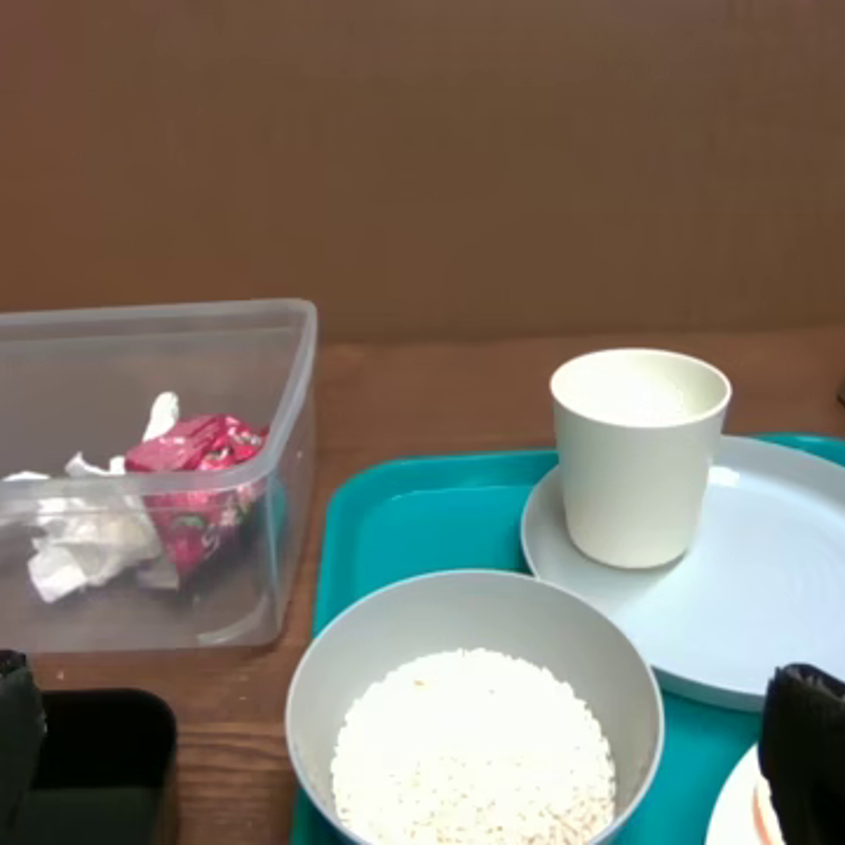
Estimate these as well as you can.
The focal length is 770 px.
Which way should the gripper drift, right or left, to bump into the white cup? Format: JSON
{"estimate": "right"}
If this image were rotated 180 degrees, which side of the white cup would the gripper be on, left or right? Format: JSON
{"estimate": "right"}
